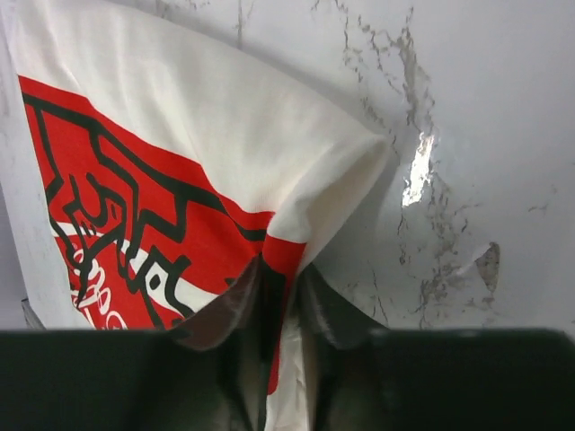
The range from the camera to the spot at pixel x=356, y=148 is 11.2 cm.
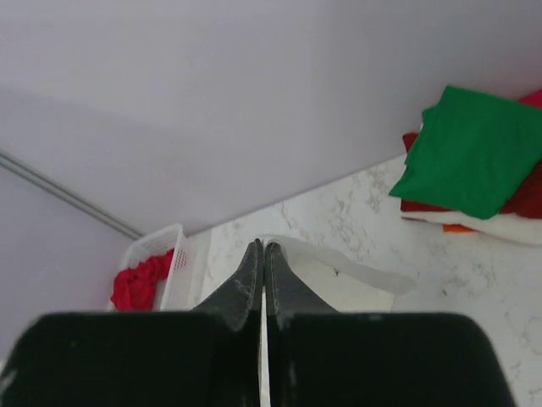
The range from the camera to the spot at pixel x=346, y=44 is 58.3 cm.
